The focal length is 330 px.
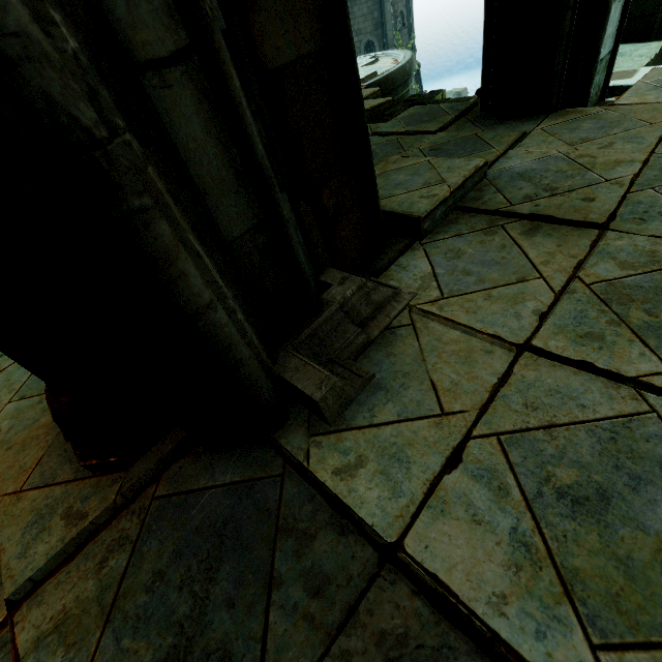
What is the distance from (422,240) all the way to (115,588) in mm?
2110

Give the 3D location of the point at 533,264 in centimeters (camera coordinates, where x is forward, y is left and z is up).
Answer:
(162, -99, 33)

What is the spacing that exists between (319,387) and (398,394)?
0.33 m

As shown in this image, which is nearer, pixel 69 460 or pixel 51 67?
pixel 51 67

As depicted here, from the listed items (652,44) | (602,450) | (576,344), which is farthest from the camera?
(652,44)

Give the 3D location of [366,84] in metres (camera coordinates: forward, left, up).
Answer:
(6.71, -0.72, 5.00)

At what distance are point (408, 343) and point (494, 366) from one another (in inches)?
14.3

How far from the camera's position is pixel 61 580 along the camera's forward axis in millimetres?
1196

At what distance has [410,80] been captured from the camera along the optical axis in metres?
7.79

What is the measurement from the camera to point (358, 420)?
1.29m

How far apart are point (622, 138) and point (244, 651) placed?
3.39 metres

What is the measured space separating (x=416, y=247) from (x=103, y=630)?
2.11 meters

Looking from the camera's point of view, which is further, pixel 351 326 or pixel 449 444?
pixel 351 326

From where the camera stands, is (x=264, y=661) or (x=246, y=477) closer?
(x=264, y=661)

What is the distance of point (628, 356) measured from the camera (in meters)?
1.15

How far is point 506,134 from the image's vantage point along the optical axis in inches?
104

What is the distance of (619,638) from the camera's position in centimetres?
73

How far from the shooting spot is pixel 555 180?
2.04 metres

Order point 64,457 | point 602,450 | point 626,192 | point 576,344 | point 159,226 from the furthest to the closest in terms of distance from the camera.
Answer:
point 626,192, point 64,457, point 576,344, point 602,450, point 159,226

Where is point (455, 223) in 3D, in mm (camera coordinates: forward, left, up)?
(2041, -769, 660)

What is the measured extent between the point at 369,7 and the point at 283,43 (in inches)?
1230

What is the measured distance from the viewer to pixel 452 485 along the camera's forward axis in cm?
103

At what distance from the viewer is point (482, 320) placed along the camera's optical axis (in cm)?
146
